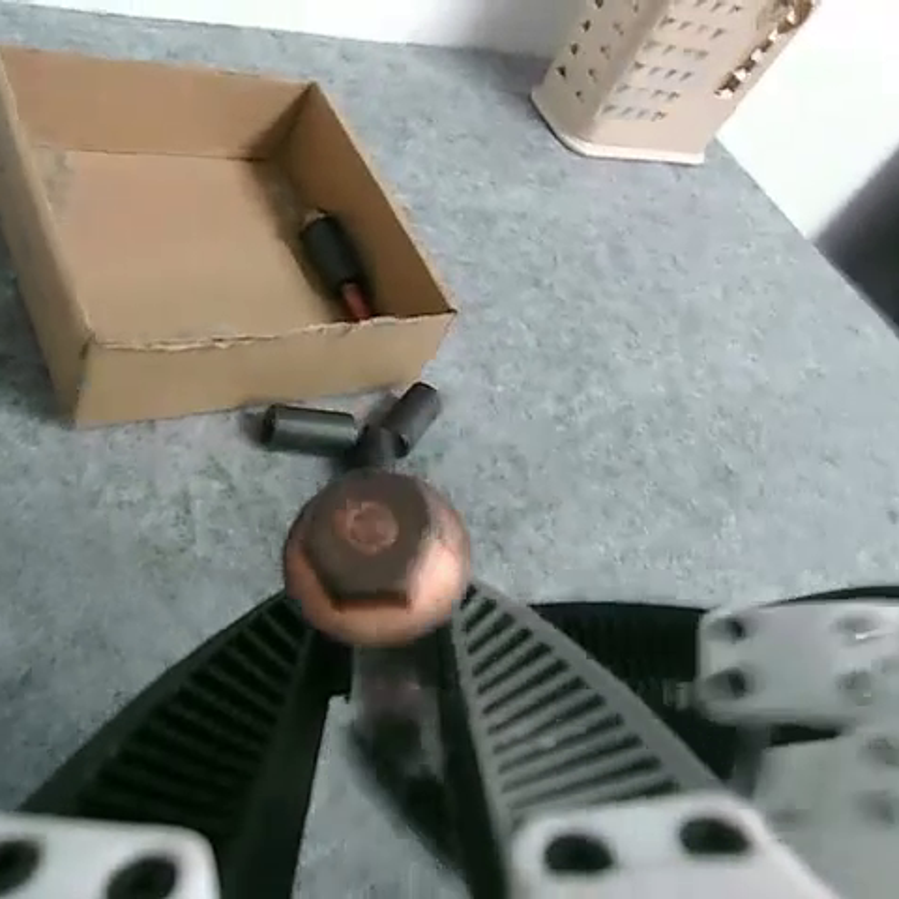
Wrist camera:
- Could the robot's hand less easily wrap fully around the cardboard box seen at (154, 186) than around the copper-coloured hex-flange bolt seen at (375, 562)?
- Yes
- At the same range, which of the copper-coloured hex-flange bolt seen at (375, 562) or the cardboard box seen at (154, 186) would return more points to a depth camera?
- The cardboard box
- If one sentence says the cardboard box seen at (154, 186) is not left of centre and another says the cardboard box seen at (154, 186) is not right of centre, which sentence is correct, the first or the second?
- The second
